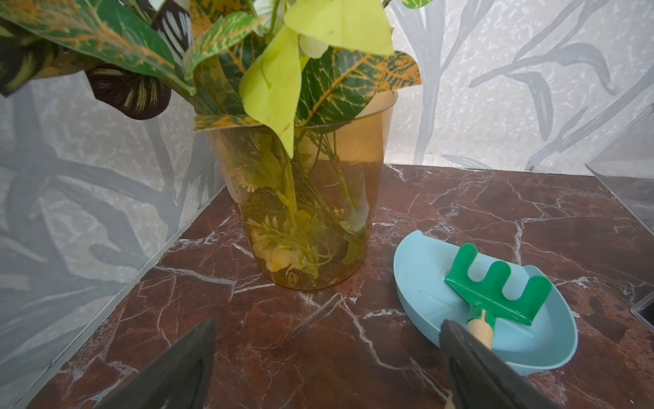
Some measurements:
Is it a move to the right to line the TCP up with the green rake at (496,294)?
yes
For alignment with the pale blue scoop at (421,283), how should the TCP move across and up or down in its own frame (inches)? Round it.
right by 4 in; down by 4 in
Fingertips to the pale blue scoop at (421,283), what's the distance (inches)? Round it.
7 in
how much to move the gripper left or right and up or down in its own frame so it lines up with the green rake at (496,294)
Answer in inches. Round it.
right by 6 in; down by 3 in
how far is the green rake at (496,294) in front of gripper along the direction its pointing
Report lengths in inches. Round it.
4 in
